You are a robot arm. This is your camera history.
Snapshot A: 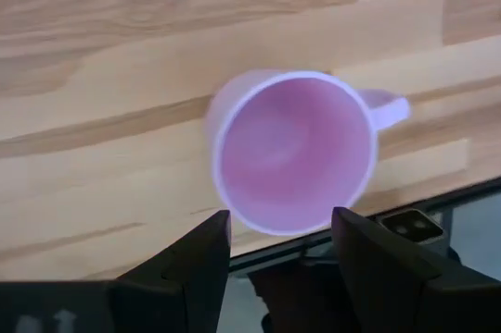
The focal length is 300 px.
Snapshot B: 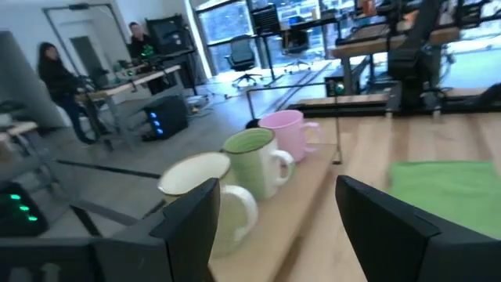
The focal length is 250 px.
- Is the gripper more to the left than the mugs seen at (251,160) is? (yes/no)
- No
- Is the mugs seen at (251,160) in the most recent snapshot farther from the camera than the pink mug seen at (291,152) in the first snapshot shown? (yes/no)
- Yes
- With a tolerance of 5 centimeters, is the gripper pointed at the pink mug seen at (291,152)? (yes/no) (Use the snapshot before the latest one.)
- Yes
